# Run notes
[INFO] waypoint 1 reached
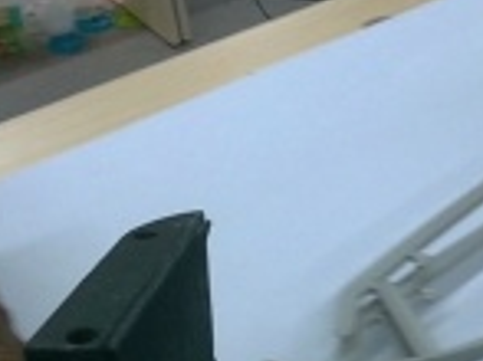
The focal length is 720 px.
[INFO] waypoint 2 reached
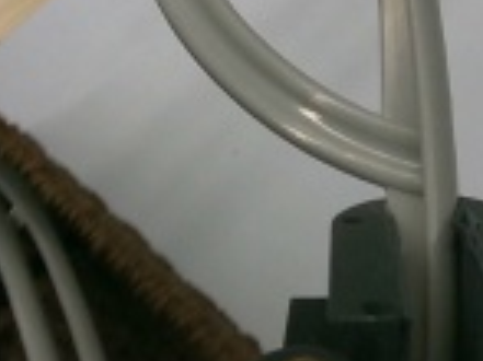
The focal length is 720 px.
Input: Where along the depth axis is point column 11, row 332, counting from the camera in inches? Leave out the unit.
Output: 13.9
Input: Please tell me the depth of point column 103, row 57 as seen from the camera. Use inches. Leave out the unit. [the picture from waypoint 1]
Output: 76.7
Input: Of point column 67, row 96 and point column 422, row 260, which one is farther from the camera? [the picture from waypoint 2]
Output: point column 67, row 96
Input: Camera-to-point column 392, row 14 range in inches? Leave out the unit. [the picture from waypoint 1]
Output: 25.0
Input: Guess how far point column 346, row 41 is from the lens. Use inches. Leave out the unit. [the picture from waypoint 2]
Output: 15.1
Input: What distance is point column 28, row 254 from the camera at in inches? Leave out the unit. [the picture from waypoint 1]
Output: 16.8
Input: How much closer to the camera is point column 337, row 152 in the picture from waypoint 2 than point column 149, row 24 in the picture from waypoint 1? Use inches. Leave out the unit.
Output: 74.8
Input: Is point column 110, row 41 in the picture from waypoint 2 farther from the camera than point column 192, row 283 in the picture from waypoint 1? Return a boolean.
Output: True
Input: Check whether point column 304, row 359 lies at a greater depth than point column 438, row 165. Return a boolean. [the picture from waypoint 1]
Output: False
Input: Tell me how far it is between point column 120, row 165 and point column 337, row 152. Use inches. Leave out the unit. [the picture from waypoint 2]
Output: 12.0
